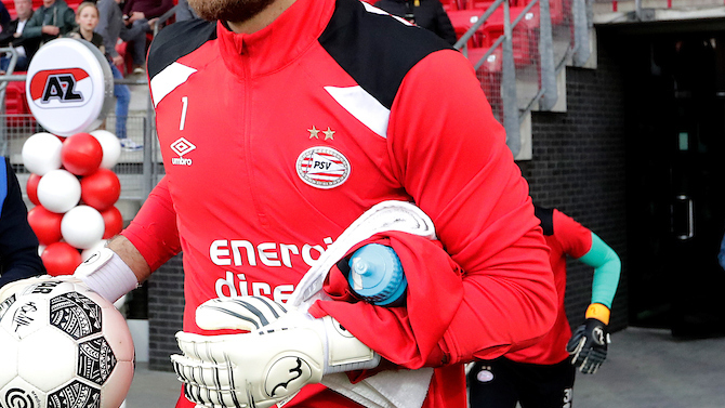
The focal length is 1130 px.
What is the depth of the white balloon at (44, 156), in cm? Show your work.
Edges: (42, 132), (41, 175)
Actual span ≈ 27.9 cm
Span in pixels = √((42 − 41)² + (175 − 132)²) = 43 px
Distance from the camera = focal length × actual span ÷ span in pixels = 1130 × 27.9 ÷ 43 = 733.2 cm
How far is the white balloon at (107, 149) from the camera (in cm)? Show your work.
Edges: (100, 129), (111, 168)
Actual span ≈ 27.5 cm
Span in pixels = √((111 − 100)² + (168 − 129)²) = 41 px
Distance from the camera = focal length × actual span ÷ span in pixels = 1130 × 27.5 ÷ 41 = 757.9 cm
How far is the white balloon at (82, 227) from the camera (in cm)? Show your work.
Edges: (82, 204), (82, 249)
Actual span ≈ 28.8 cm
Span in pixels = 249 − 204 = 45 px
Distance from the camera = focal length × actual span ÷ span in pixels = 1130 × 28.8 ÷ 45 = 723.2 cm
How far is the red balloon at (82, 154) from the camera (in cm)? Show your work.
Edges: (82, 132), (82, 175)
Actual span ≈ 28.0 cm
Span in pixels = 175 − 132 = 43 px
Distance from the camera = focal length × actual span ÷ span in pixels = 1130 × 28.0 ÷ 43 = 735.8 cm
